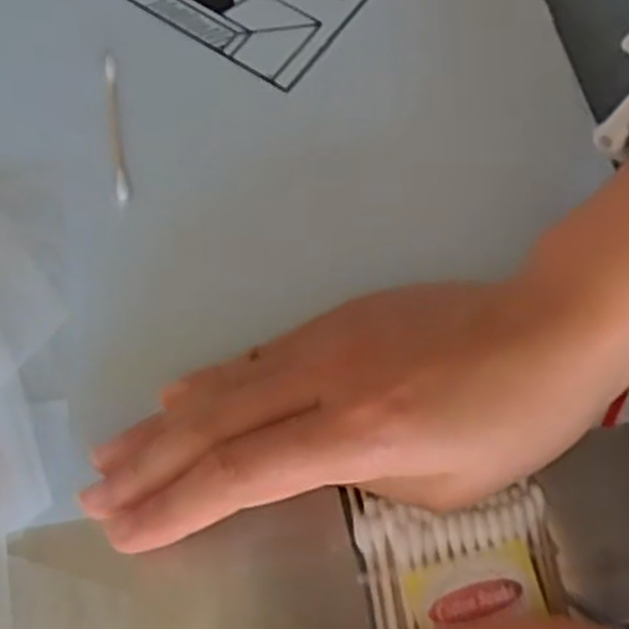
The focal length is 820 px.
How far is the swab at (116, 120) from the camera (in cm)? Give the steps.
Endpoints: (108, 55), (125, 204)
Actual span ≈ 6.2 cm
Span in pixels = √((125 - 108)² + (204 - 55)²) = 150 px
Distance from the camera = focal length · actual span / span in pixels = 820 · 6.2 / 150 = 33.9 cm
